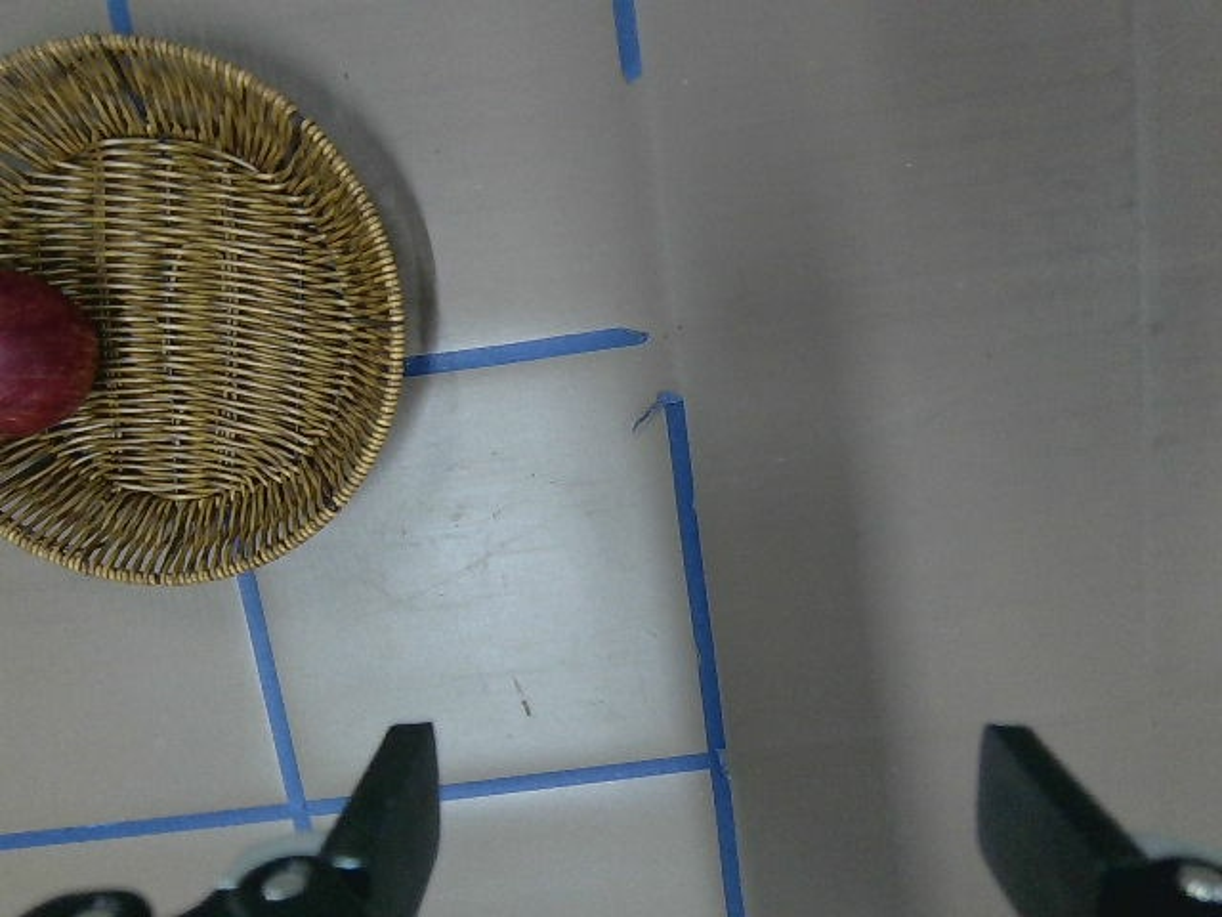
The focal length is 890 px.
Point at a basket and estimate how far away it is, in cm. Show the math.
Location: (172, 191)
Edges: (202, 54), (202, 579)
Span in pixels = 579 - 54 = 525 px
True span: about 24.1 cm
Depth = focal length * true span / span in pixels = 890 * 24.1 / 525 = 40.9 cm
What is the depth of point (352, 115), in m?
0.428
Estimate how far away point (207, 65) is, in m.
0.389
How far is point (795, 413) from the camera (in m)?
0.455
